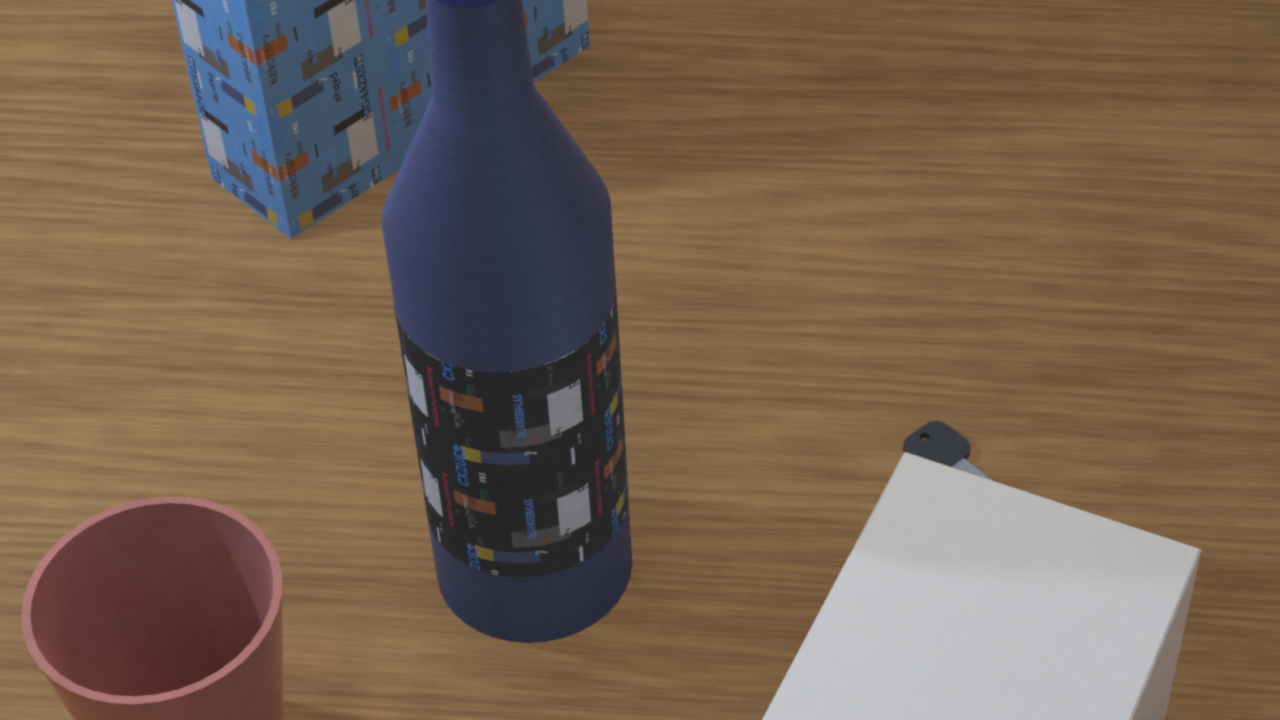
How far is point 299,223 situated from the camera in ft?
3.466

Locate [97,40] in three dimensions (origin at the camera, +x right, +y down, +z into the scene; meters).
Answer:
(-0.261, -0.154, 1.158)

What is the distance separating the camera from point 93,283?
41.12 inches

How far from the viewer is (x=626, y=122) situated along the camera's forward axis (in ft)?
3.623

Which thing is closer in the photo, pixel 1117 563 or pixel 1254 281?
pixel 1117 563

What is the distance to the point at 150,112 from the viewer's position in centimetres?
112.1

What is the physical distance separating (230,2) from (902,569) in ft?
1.226

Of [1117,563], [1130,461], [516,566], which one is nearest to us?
[1117,563]

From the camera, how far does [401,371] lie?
1.002m

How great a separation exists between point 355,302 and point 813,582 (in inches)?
9.63

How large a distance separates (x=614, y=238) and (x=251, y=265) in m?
0.159

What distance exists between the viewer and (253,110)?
101.3 cm

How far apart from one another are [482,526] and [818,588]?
0.141m

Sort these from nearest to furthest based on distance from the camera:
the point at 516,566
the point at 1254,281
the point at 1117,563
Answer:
1. the point at 1117,563
2. the point at 516,566
3. the point at 1254,281

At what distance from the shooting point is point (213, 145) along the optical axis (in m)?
1.065

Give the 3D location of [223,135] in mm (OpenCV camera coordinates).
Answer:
(-182, -98, 1051)

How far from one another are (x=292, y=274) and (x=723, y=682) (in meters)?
0.285

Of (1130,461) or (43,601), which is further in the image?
(1130,461)

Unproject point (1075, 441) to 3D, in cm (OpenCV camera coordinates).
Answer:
(17.4, 3.3, 96.3)

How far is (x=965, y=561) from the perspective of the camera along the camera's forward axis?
2.621ft

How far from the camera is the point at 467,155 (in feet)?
2.463

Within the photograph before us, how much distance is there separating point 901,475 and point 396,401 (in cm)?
25.3

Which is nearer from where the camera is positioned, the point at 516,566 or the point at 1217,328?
the point at 516,566
